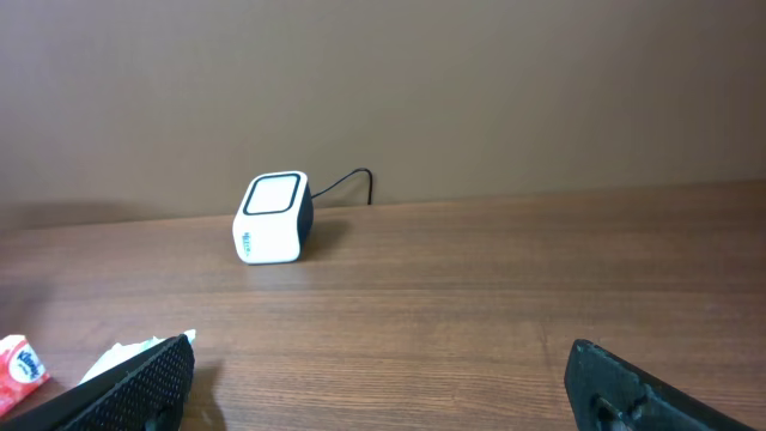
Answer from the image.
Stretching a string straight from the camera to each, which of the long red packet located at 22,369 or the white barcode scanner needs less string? the long red packet
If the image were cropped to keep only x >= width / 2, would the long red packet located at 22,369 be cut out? yes
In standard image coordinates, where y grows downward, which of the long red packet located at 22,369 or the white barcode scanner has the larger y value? the long red packet
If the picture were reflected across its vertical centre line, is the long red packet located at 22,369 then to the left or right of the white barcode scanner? right
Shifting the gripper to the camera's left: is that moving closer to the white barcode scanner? yes
